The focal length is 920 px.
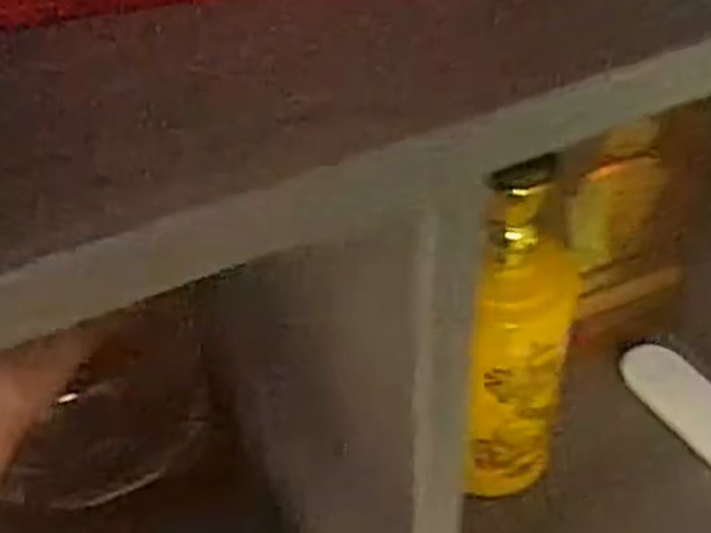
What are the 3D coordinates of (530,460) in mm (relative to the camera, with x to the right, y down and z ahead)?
(107, 118, 559)

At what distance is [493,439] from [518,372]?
5.9 cm

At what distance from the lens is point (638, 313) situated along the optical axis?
681 millimetres

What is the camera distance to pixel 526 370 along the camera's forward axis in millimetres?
506

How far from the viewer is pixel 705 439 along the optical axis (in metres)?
0.603

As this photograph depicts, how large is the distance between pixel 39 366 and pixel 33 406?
1.7cm

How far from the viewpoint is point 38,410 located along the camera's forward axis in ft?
1.247

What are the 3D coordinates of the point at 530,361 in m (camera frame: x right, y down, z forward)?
(0.096, 0.052, 0.504)

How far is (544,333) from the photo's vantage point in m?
0.499

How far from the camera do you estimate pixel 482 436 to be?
53.6 centimetres

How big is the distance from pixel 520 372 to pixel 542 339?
23 millimetres

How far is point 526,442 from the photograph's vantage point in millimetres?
549

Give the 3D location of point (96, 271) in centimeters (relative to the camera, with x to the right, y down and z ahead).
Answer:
(-5.0, 0.1, 18.2)

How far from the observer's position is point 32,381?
381mm

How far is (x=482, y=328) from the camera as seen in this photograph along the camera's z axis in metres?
0.509
